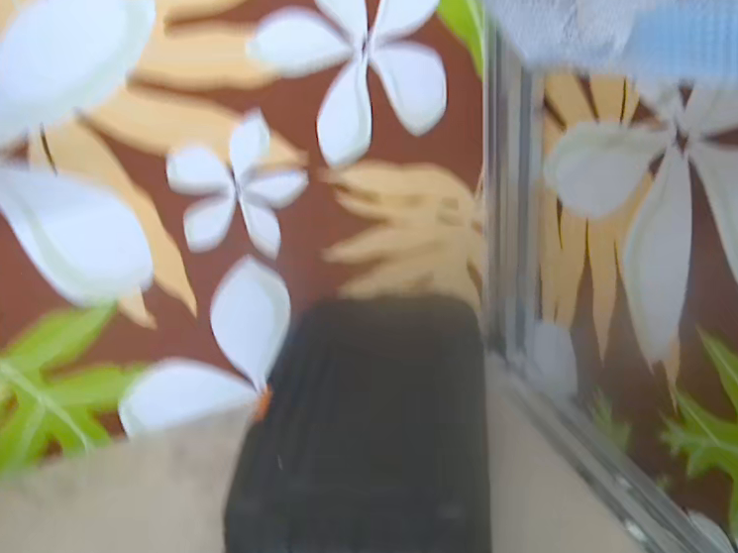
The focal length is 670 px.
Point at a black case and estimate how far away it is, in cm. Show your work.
Position in the image: (361, 478)
Edges: (234, 469), (489, 469)
Apparent size = 489 - 234 = 255 px
True size ≈ 14.1 cm
Depth = focal length × true size / apparent size = 670 × 14.1 / 255 = 37.0 cm
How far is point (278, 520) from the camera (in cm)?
34.0
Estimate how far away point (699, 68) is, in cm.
20.2
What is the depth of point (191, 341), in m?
0.524
